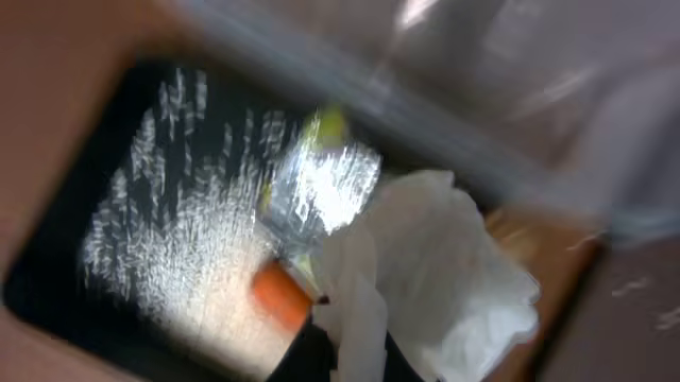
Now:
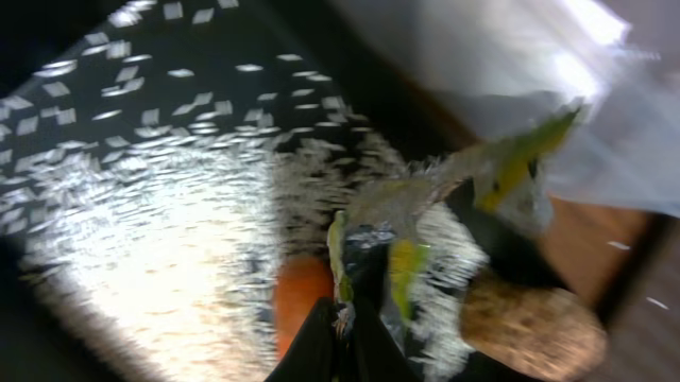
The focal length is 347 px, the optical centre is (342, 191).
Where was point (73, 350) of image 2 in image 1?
[176, 343]
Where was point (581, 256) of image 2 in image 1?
[555, 250]
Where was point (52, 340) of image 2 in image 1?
[163, 336]
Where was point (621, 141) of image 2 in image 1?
[578, 149]
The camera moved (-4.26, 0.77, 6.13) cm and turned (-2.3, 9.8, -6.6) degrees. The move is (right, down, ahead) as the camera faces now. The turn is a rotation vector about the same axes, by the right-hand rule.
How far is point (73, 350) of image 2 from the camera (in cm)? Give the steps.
Same point in image 1: (176, 343)
Lens distortion: small
Without the rotation = (176, 343) rotated by (2.3, -9.8, 6.6) degrees = (81, 317)
Shift in y = 317 - 350 = -33 px
Pixels from centre = 317 - 191 = 126 px
Depth = (focal length · move down - pixels from centre · move ahead) / shift = (347 · 0.77 - 126 · 6.13) / (-33) = (267.19 - 772.38) / (-33) = -505.19 / (-33) = 15.3 cm
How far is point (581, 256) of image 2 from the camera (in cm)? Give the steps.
Same point in image 1: (555, 250)
Lens distortion: small
Without the rotation = (555, 250) rotated by (2.3, -9.8, 6.6) degrees = (473, 250)
Shift in x = 473 - 581 = -108 px
Pixels from centre = 473 - 342 = 131 px
Depth = (focal length · move right - pixels from centre · move ahead) / shift = (347 · (-4.26) - 131 · 6.13) / (-108) = (-1478.22 - 803.03) / (-108) = -2281.25 / (-108) = 21.1 cm
